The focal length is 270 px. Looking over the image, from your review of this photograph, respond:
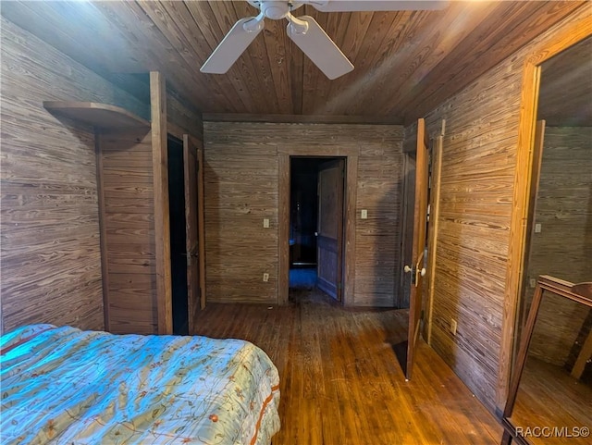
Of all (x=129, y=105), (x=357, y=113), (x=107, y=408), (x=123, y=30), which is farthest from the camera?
(x=357, y=113)

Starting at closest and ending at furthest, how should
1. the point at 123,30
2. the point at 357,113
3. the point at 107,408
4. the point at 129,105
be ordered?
the point at 107,408 → the point at 123,30 → the point at 129,105 → the point at 357,113

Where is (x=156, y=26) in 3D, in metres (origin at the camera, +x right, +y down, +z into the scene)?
(-0.82, -1.16, 1.60)

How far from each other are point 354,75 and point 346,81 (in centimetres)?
13

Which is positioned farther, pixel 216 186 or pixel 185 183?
pixel 216 186

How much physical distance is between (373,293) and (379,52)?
9.44 feet

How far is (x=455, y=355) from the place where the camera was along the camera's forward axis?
2303 mm

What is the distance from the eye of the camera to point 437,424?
1776mm

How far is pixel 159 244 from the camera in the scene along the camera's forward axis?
2.24 metres

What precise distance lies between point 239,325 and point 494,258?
2568 mm

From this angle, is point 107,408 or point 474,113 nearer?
point 107,408

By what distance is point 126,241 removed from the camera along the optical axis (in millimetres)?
2258

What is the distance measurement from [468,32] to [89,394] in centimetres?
270

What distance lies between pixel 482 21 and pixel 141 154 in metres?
2.48

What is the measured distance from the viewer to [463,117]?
2293 millimetres

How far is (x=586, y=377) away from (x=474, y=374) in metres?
0.63

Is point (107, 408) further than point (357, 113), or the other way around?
point (357, 113)

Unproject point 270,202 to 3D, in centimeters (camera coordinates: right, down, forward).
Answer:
(-34, -27, 363)

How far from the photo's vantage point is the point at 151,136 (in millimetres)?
2205

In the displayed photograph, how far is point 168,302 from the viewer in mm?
2324

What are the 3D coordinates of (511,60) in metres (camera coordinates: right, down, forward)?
(1.41, -1.06, 1.77)

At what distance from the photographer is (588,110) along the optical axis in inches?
71.7

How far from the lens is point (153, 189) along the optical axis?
7.34ft
